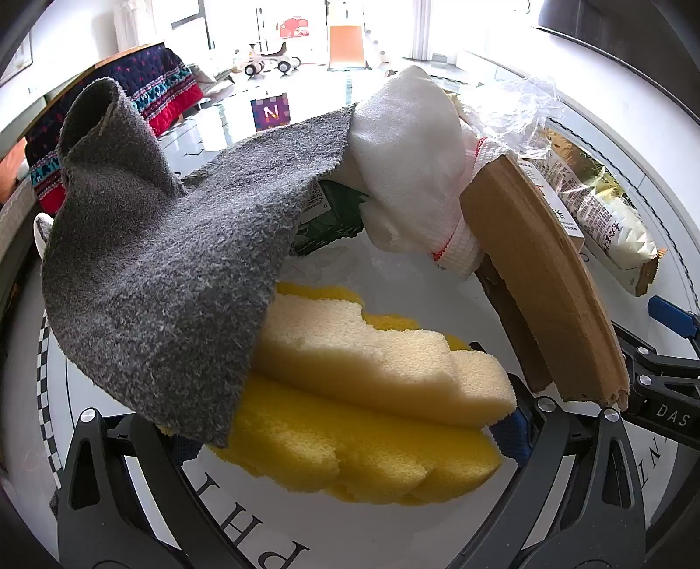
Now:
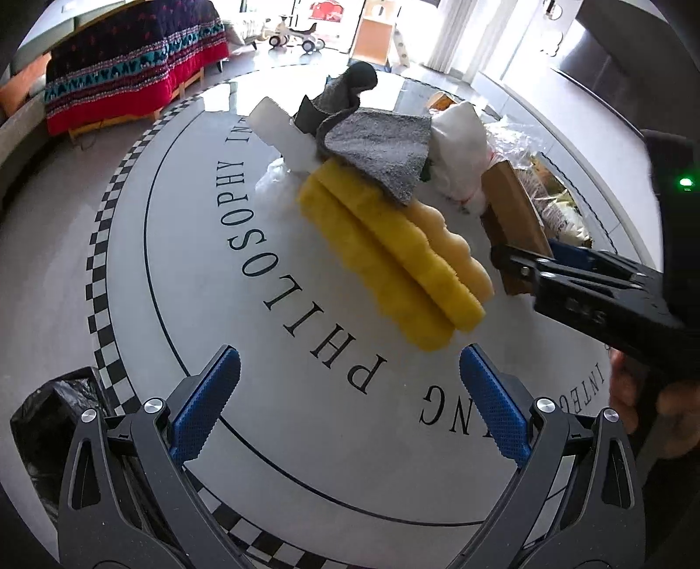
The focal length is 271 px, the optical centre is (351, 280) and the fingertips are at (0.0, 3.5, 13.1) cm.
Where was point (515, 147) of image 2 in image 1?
[515, 121]
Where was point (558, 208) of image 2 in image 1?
[600, 204]
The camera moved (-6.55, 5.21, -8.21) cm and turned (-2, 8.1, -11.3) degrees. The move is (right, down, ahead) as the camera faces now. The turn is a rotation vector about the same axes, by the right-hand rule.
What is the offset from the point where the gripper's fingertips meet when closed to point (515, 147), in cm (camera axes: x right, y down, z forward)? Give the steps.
In image 1: (515, 121)
Lens distortion: too large to triangulate
Depth ≈ 21.3 cm
Right of the camera ≈ 16.6 cm
Down from the camera ≈ -13.4 cm
Offset = (right, down, depth) - fingertips = (16.6, -13.4, 21.3) - (0.0, 3.5, 13.1) = (16.6, -16.9, 8.2) cm
Would the fingertips close on that exact spot? no
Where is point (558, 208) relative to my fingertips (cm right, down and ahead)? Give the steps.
In image 1: (600, 204)
Lens distortion: too large to triangulate
Depth ≈ 22.0 cm
Right of the camera ≈ 22.1 cm
Down from the camera ≈ -7.7 cm
Offset = (right, down, depth) - fingertips = (22.1, -7.7, 22.0) - (0.0, 3.5, 13.1) = (22.1, -11.2, 8.9) cm
Would the fingertips close on that exact spot? no
